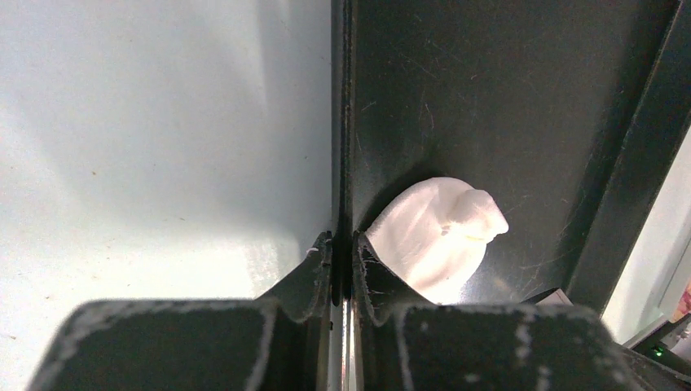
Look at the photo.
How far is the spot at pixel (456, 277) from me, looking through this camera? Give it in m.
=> about 0.178 m
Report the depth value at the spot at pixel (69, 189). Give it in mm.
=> about 100 mm
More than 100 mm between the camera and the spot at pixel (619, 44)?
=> yes
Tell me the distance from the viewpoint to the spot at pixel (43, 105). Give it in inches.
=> about 3.5 in
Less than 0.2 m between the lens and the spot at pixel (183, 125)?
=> yes
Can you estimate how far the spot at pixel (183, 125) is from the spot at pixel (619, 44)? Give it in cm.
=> about 21.8 cm
